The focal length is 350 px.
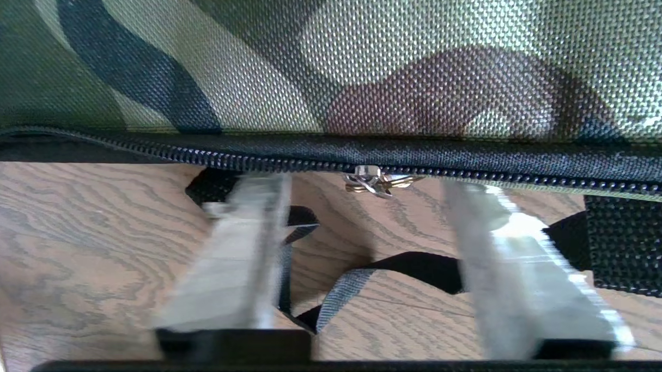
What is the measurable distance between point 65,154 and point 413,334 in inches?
9.56

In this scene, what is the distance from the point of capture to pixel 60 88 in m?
0.101

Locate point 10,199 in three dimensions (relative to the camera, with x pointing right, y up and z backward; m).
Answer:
(-0.359, -0.015, -0.396)

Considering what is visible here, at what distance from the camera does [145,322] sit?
0.360m

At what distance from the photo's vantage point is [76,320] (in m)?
0.398

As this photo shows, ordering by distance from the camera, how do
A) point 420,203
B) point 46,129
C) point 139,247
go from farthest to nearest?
1. point 139,247
2. point 420,203
3. point 46,129

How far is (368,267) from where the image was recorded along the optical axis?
260 mm

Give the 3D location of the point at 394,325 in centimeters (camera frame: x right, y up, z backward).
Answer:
(4.8, -10.6, -26.7)

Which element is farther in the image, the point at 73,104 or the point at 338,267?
the point at 338,267

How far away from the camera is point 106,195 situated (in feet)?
1.130

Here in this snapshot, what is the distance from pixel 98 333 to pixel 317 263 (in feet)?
0.946

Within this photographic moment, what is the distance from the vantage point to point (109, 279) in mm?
367

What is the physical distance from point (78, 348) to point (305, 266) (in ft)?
1.056

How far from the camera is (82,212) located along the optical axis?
1.184 feet

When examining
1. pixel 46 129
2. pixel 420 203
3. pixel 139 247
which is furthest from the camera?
pixel 139 247

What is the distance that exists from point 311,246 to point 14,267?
0.387 meters

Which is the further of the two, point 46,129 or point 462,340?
point 462,340

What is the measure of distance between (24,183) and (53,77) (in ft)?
1.244

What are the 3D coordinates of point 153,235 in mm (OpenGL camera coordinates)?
(-167, -47, -333)

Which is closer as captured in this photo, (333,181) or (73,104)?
(73,104)

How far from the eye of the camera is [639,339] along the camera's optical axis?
8.40 inches

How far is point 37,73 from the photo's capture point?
100 millimetres

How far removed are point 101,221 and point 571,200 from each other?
399mm
